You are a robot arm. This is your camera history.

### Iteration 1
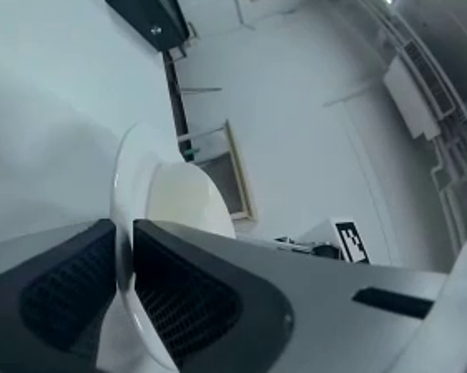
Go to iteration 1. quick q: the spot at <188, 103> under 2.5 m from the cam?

no


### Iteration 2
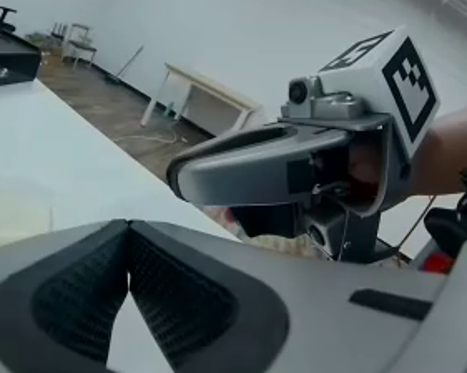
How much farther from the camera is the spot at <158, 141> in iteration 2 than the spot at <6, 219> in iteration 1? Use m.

2.33 m

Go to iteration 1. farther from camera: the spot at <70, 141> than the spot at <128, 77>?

no

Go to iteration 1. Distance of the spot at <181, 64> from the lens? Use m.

roughly 3.80 m

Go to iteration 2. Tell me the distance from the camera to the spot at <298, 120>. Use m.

roughly 0.18 m

